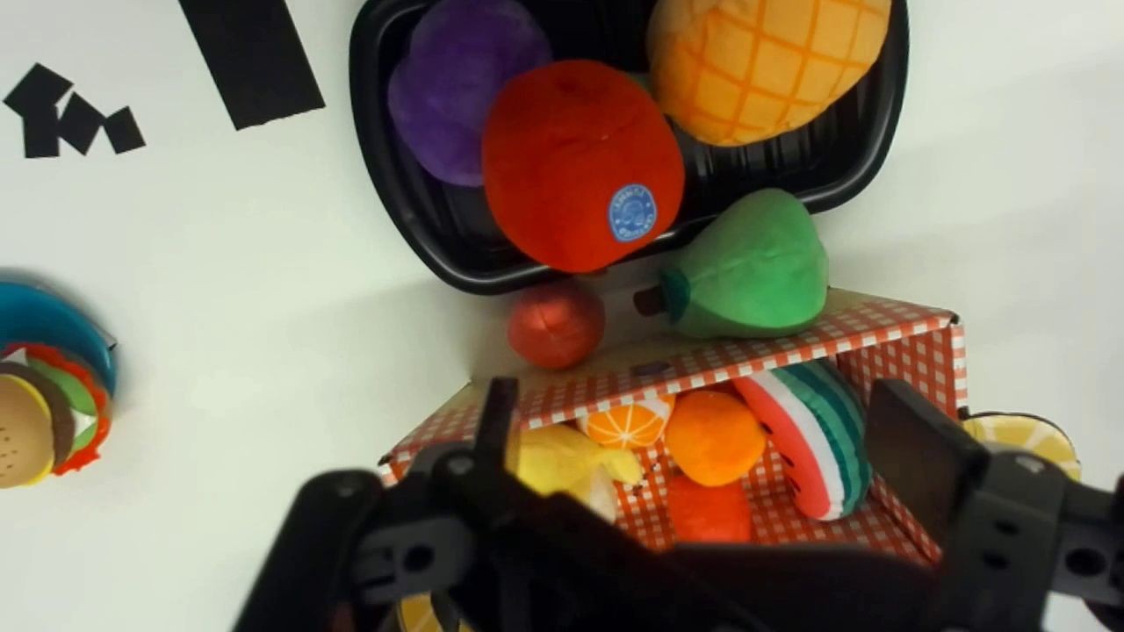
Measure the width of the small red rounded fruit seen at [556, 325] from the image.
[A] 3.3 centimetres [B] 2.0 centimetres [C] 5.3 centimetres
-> C
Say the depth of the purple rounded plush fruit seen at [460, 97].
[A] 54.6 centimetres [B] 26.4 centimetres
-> B
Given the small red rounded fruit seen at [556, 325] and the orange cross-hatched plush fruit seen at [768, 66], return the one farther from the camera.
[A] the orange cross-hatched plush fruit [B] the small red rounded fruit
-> B
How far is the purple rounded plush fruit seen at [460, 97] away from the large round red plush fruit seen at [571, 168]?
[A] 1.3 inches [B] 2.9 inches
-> B
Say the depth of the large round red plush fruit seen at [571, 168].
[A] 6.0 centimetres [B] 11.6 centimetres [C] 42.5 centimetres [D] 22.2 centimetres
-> D
